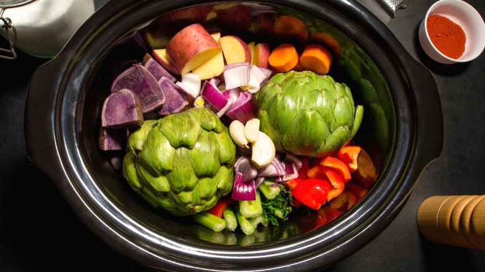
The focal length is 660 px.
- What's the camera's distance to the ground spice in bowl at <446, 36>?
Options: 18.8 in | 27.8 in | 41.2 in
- 27.8 in
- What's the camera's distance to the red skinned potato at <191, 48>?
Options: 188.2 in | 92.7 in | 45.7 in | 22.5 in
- 22.5 in
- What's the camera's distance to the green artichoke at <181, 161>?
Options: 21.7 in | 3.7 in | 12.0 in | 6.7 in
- 21.7 in
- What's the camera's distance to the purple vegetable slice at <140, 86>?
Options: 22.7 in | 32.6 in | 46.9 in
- 22.7 in
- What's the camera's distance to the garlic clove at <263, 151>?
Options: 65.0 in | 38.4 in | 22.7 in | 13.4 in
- 22.7 in
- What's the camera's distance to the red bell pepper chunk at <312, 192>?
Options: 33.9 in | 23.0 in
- 23.0 in
